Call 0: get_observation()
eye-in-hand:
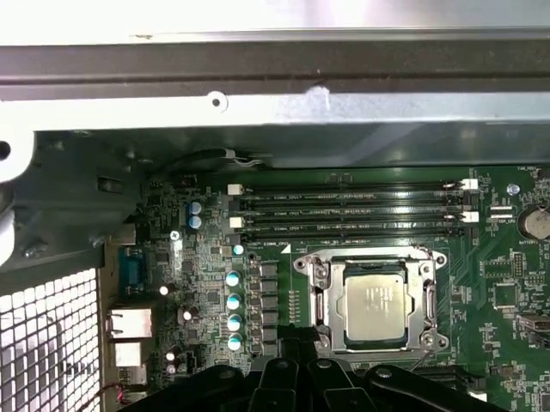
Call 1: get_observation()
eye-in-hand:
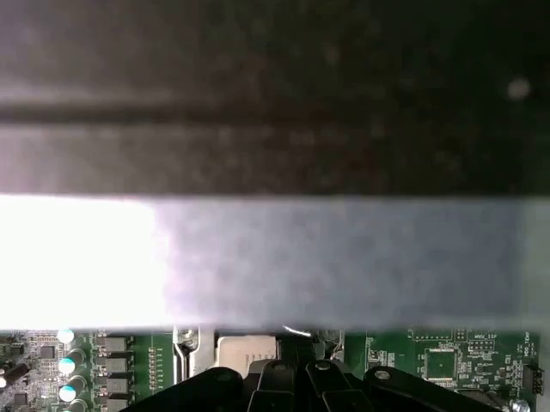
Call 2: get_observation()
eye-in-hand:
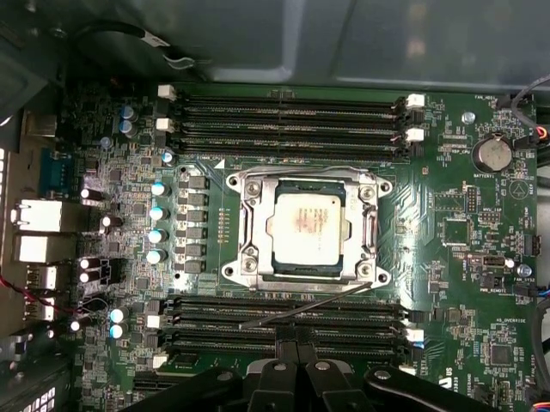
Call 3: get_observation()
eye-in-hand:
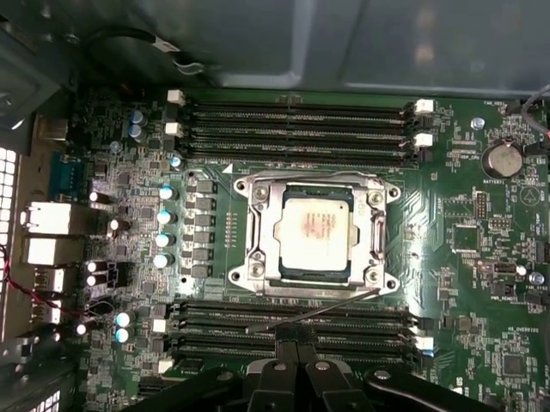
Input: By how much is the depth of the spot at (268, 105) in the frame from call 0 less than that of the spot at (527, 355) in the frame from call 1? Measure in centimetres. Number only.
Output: 9
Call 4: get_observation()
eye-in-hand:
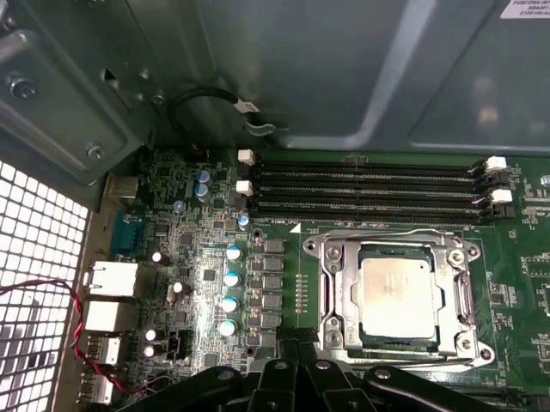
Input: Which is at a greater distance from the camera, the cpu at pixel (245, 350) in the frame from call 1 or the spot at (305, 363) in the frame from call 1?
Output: cpu at pixel (245, 350) in the frame from call 1
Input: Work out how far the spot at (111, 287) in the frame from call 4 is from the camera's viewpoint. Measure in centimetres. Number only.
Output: 17
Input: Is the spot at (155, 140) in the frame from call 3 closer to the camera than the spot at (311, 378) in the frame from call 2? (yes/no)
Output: No.
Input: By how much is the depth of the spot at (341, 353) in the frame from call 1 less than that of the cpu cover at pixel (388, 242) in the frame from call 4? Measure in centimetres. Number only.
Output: 3
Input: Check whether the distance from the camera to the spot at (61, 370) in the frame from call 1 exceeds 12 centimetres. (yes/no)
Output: Yes.
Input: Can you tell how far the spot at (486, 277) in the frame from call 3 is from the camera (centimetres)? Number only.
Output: 20
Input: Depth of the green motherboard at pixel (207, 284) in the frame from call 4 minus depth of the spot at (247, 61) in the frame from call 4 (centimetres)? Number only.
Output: 4
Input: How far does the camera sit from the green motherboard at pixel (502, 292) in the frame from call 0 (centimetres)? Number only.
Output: 23
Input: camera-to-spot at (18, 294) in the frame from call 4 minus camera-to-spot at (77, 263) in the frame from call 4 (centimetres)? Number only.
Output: -3
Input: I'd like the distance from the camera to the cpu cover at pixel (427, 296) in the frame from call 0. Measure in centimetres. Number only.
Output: 22
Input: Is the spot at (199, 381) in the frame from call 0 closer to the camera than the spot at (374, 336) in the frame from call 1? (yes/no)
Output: Yes.
